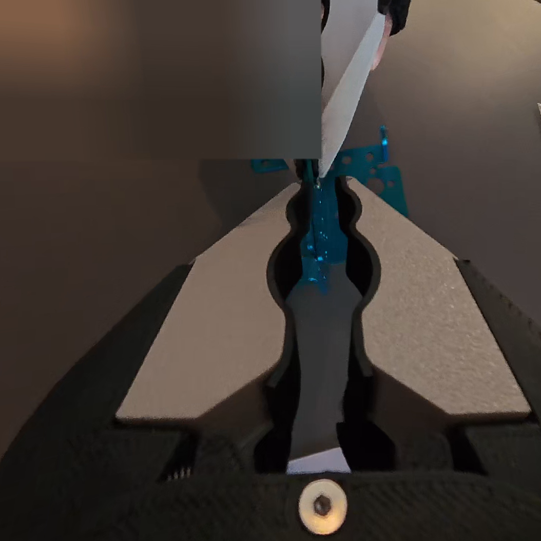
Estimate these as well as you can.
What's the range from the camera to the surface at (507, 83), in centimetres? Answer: 30.6 cm.
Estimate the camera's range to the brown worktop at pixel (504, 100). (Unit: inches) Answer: 11.7 in.
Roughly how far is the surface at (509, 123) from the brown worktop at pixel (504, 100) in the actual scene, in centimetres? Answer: 2.5 cm.
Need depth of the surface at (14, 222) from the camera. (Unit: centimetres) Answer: 16.7 cm.
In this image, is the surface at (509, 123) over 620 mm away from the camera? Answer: No.
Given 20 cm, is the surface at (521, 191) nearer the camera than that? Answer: No.
